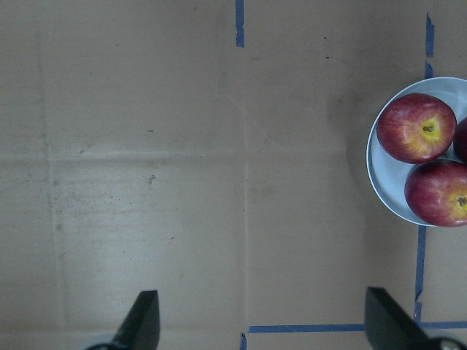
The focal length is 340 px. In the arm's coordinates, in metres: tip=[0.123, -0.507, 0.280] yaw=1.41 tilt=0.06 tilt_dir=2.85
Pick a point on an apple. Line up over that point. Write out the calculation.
Apple: at (416, 127)
Going straight down, the gripper lands at: (244, 211)
Error right in the picture ≈ 0.182 m
Error up in the picture ≈ 0.096 m
Picture right, in the arm's axes = (cos(yaw), sin(yaw)) = (cos(1.41), sin(1.41)) = (0.160, 0.987)
Picture up, in the arm's axes = (-sin(yaw), cos(yaw)) = (-0.987, 0.160)
Move = error right * picture right + error up * picture up = 0.182 * (0.160, 0.987) + 0.096 * (-0.987, 0.160) = (-0.066, 0.195) m
Target = tip + move = (0.123, -0.507) + (-0.066, 0.195) = (0.057, -0.312) m
Distance to move = sqrt((-0.066)^2 + 0.195^2) = 0.206 m
Lined up before moving (within 0.02 m)? 0.206 >= 0.02, so no
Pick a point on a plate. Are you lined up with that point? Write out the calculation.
Plate: at (388, 173)
Going straight down, the gripper lands at: (244, 211)
Error right in the picture ≈ 0.181 m
Error up in the picture ≈ 0.046 m
Picture right, in the arm's axes = (cos(yaw), sin(yaw)) = (cos(1.41), sin(1.41)) = (0.160, 0.987)
Picture up, in the arm's axes = (-sin(yaw), cos(yaw)) = (-0.987, 0.160)
Move = error right * picture right + error up * picture up = 0.181 * (0.160, 0.987) + 0.046 * (-0.987, 0.160) = (-0.016, 0.186) m
Target = tip + move = (0.123, -0.507) + (-0.016, 0.186) = (0.107, -0.321) m
Distance to move = sqrt((-0.016)^2 + 0.186^2) = 0.187 m
Lined up (within 0.02 m)? 0.187 >= 0.02, so no
